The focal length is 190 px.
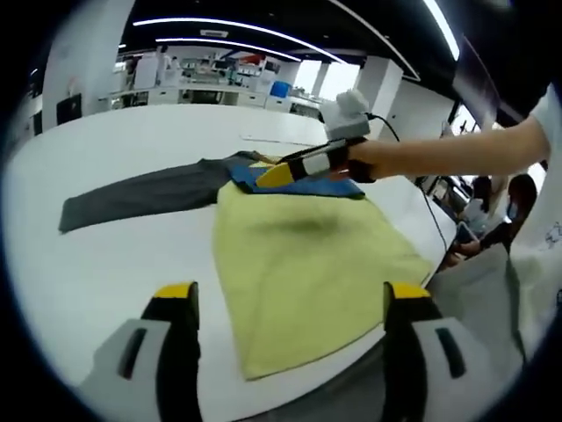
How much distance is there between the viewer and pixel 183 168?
1.052 ft

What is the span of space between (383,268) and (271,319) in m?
0.20

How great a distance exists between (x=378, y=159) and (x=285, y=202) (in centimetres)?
17.3

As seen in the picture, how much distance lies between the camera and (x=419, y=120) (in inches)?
146.56

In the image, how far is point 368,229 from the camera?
335 millimetres

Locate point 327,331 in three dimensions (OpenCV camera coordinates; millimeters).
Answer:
(41, 136, 166)

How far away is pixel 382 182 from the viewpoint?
59.5 cm

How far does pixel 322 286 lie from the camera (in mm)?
214

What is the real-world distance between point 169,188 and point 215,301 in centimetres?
20.6

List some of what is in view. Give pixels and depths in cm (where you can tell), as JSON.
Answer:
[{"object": "dark grey sleeve", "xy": [140, 195], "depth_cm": 22.9}, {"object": "large white table", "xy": [132, 254]}, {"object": "garment", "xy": [307, 254], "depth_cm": 24.6}]

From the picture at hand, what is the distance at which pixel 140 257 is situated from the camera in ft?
0.53

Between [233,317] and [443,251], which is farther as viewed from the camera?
[443,251]

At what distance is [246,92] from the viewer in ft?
6.76

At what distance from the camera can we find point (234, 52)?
4518 mm

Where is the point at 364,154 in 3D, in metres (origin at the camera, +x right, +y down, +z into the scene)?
(0.113, -0.078, 0.255)

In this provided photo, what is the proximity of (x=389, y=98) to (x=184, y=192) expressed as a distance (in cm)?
522.8

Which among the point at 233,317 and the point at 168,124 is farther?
the point at 168,124

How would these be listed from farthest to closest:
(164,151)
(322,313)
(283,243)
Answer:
(164,151)
(283,243)
(322,313)
